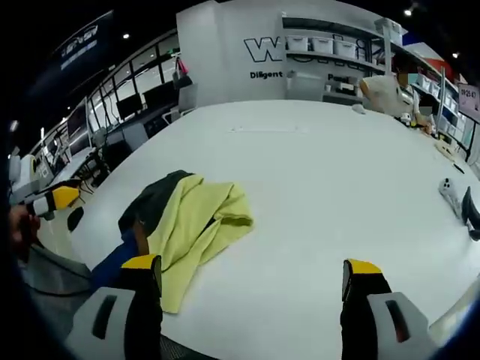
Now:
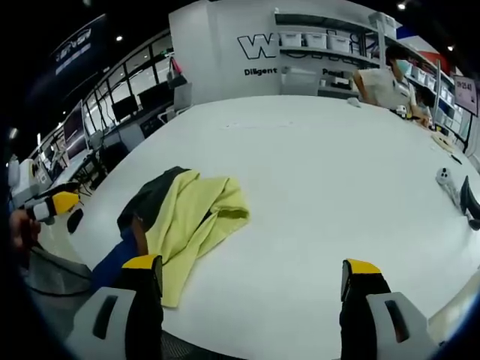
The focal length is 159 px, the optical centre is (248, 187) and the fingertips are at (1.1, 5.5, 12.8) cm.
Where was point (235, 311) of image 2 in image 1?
[236, 318]
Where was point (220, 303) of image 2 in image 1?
[221, 310]
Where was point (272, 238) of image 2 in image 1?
[276, 246]
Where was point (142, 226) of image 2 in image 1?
[144, 230]
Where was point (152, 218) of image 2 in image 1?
[154, 222]
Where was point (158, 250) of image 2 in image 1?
[160, 255]
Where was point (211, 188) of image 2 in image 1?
[215, 194]
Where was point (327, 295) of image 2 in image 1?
[327, 301]
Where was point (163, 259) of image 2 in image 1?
[162, 261]
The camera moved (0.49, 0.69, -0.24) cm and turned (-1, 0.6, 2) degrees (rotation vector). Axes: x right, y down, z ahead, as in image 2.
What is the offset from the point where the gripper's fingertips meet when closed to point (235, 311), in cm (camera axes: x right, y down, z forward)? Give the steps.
In image 1: (236, 318)
Lens distortion: too large to triangulate
Depth by eye: about 14.1 cm
Right of the camera: about -1.5 cm
Down from the camera: about 14.2 cm
Offset = (right, down, depth) - fingertips = (-1.5, 14.2, 14.1) - (1.1, 5.5, 12.8) = (-2.6, 8.7, 1.3) cm
Between the fingers? no
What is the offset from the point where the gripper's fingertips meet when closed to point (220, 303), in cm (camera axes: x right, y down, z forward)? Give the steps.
In image 1: (221, 310)
Lens distortion: too large to triangulate
Depth by eye: about 15.0 cm
Right of the camera: about -3.4 cm
Down from the camera: about 13.8 cm
Offset = (right, down, depth) - fingertips = (-3.4, 13.8, 15.0) - (1.1, 5.5, 12.8) = (-4.5, 8.3, 2.2) cm
Between the fingers? no
